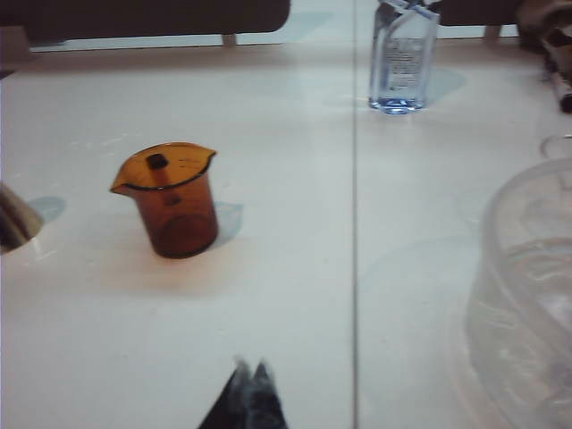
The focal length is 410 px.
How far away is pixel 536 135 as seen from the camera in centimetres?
37.6

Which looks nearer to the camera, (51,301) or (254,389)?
(254,389)

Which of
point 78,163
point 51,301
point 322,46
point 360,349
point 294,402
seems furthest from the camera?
point 322,46

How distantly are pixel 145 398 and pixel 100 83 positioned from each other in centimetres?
48.2

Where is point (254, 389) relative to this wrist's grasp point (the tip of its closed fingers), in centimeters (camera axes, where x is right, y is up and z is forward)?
(-1.0, -5.2, 11.1)

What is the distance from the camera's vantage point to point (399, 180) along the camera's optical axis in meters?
0.338

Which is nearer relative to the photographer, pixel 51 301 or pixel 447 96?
pixel 51 301

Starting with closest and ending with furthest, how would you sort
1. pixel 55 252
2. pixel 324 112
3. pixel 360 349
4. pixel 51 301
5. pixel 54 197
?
pixel 360 349
pixel 51 301
pixel 55 252
pixel 54 197
pixel 324 112

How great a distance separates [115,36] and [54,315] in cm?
53.2

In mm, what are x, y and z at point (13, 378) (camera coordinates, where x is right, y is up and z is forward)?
(-152, -90, 222)

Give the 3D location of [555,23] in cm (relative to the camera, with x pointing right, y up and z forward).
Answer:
(31.4, 22.5, 48.2)

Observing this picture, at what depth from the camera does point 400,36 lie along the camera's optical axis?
381 mm

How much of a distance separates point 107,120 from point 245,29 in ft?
0.870

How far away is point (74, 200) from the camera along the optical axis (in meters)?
0.350

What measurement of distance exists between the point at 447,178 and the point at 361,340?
0.569 feet

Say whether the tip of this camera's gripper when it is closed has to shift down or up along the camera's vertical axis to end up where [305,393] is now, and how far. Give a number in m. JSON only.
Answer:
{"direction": "down", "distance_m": 0.053}

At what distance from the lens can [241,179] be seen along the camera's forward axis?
35.6 centimetres

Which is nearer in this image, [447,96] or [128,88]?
[447,96]

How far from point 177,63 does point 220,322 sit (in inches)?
18.86

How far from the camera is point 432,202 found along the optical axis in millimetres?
313

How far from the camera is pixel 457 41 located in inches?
23.08

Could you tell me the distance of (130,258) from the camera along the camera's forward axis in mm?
289

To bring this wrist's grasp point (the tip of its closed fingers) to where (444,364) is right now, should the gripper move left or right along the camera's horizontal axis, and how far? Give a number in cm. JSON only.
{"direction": "right", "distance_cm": 8.8}

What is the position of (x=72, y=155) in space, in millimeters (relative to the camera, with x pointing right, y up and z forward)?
(-219, 58, 410)

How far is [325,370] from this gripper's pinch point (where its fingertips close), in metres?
0.128

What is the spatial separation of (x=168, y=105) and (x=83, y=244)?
23.8cm

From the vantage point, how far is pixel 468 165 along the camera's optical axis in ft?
1.138
